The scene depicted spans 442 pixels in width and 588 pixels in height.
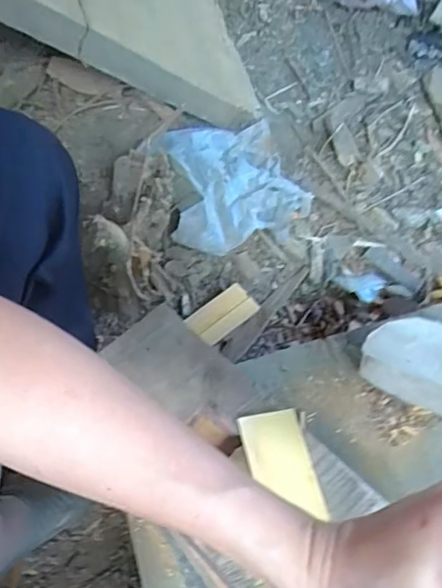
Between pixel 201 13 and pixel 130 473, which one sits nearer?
pixel 130 473

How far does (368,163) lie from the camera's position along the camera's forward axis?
0.905 metres

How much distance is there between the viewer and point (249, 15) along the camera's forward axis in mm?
1084

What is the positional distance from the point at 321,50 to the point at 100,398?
3.199 feet

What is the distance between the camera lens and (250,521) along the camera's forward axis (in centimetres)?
23.9

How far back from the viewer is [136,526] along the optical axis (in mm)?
479

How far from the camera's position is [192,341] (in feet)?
1.596

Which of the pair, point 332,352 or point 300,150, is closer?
point 332,352

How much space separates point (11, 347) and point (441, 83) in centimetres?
101.9

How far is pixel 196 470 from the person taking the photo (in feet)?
0.793

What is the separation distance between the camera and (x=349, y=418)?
0.546 m

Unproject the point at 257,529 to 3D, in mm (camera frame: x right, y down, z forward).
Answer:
(16, 106, 238)

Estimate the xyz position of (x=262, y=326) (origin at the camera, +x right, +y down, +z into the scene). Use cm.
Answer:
(5.7, 4.6, 73.5)

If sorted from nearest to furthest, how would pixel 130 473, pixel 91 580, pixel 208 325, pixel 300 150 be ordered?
pixel 130 473 < pixel 91 580 < pixel 208 325 < pixel 300 150

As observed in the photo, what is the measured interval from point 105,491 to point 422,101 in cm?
96.8

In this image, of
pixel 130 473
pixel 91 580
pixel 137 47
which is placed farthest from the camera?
pixel 137 47

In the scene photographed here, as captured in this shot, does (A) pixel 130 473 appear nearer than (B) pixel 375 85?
Yes

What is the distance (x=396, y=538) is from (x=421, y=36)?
109.1 cm

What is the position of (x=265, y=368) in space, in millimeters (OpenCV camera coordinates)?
(47, 80, 572)

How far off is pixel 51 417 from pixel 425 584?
0.546 ft

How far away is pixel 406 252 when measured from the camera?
2.678 feet

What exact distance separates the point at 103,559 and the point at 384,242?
1.907 ft

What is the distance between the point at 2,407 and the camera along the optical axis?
9.23 inches
